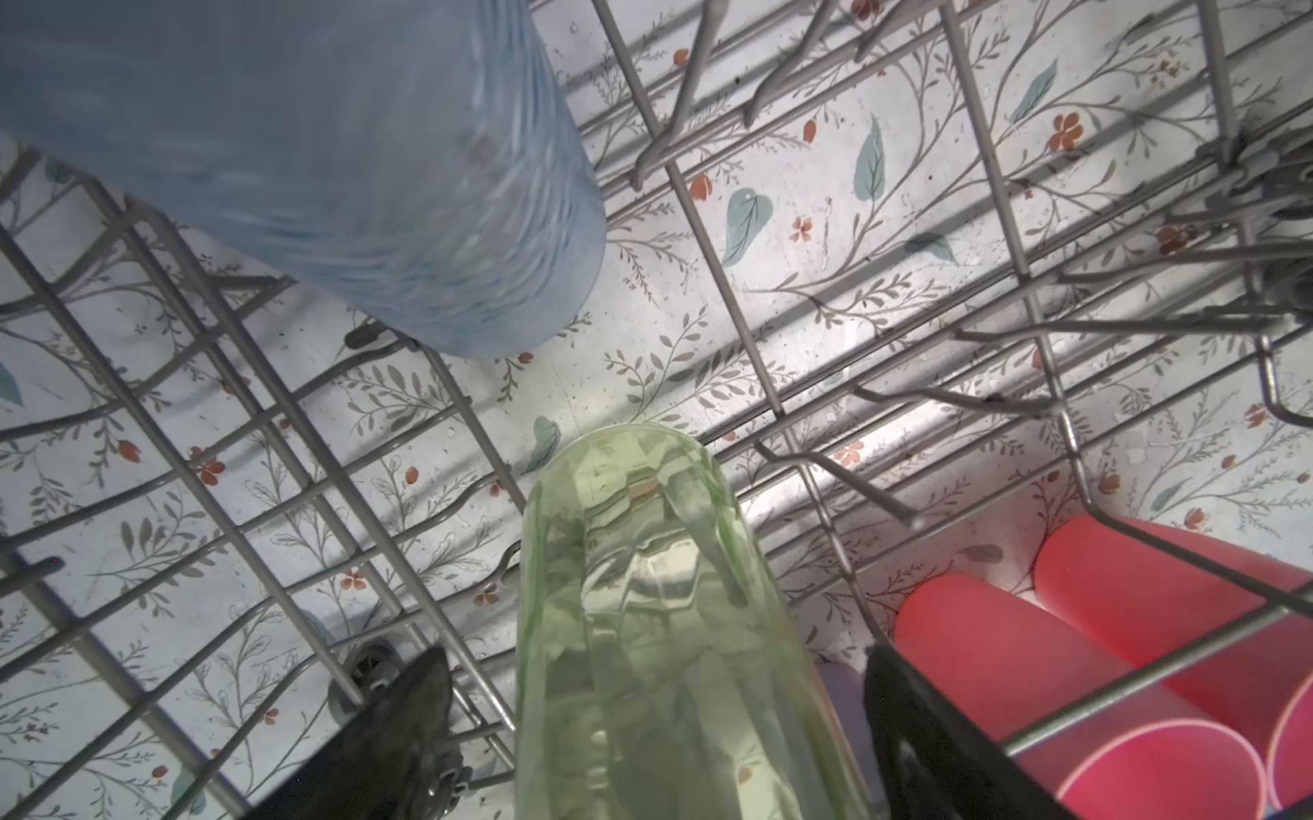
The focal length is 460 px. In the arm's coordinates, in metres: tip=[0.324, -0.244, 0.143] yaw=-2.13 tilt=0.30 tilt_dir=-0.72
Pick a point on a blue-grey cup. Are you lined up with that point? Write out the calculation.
Blue-grey cup: pixel (321, 165)
Going straight down, the gripper lands at: (653, 676)
Offset right in the image: about -0.046 m
Offset up in the image: about 0.086 m
Image right, in the arm's axes = (cos(yaw), sin(yaw)) = (cos(-2.13), sin(-2.13)) = (-0.531, -0.848)
Image up, in the arm's axes = (-sin(yaw), cos(yaw)) = (0.848, -0.531)
Move = offset right * image right + offset up * image up = -0.046 * (-0.531, -0.848) + 0.086 * (0.848, -0.531) = (0.097, -0.007) m
Target = tip + move = (0.324, -0.244) + (0.097, -0.007) = (0.421, -0.251) m
Distance to move = sqrt(0.097^2 + (-0.007)^2) = 0.097 m
Lined up (within 0.02 m)? 0.097 >= 0.02, so no
